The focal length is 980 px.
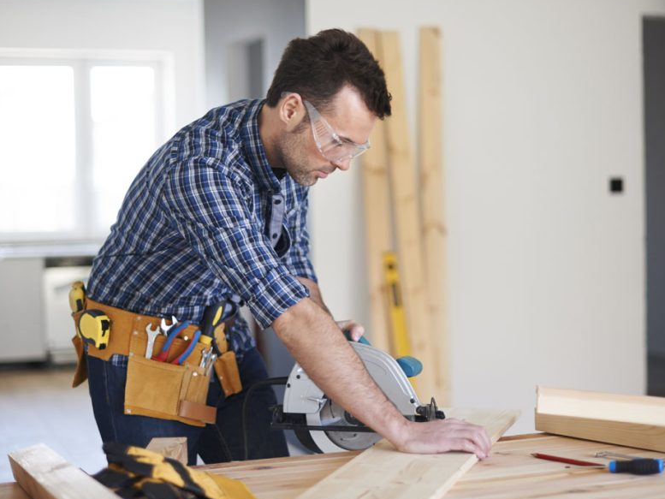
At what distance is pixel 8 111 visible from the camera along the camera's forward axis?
7.83 metres

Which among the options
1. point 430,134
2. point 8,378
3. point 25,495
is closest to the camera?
point 25,495

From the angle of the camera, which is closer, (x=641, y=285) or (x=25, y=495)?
(x=25, y=495)

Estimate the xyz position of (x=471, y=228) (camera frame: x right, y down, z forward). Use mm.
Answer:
(645, -96, 4513)

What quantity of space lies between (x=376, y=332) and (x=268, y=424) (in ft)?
6.69

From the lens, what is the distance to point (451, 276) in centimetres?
450

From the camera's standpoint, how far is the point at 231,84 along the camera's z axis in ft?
16.9

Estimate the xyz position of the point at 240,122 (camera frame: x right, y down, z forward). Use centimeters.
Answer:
(-19, -26, 202)

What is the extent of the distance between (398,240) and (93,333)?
2.36m

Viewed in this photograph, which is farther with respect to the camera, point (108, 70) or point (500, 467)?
point (108, 70)

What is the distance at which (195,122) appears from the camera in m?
2.02

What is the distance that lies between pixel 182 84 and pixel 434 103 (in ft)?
13.6

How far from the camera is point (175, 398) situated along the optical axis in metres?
2.09

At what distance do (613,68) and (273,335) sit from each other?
2.08 m

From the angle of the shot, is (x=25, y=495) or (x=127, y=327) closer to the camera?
(x=25, y=495)

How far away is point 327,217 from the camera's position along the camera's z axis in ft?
14.2

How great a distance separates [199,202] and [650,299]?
6003 mm

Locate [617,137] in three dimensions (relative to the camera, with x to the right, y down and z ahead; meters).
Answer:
(1.39, -0.55, 4.69)

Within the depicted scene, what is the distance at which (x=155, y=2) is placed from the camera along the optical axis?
8.03 meters

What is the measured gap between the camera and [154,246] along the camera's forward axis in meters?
2.05

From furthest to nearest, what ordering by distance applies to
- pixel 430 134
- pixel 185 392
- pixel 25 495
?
1. pixel 430 134
2. pixel 185 392
3. pixel 25 495

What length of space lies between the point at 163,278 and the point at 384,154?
2358 mm

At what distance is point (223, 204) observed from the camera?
5.91 ft
